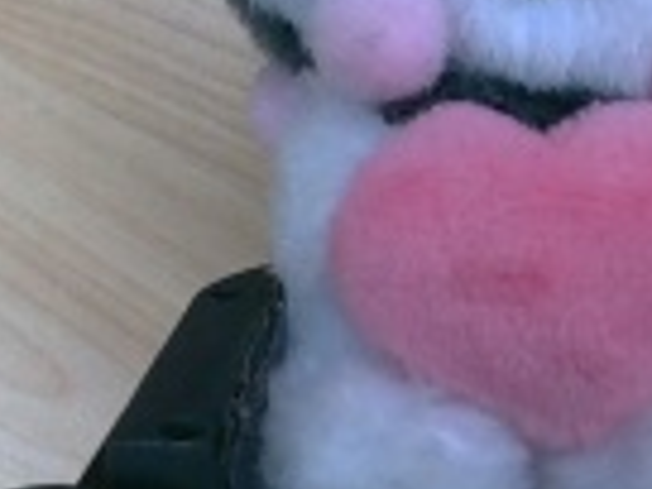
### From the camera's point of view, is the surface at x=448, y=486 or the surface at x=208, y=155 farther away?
surface at x=208, y=155

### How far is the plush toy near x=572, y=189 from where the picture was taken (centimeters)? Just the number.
6.3

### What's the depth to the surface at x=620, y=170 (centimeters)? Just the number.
6.4

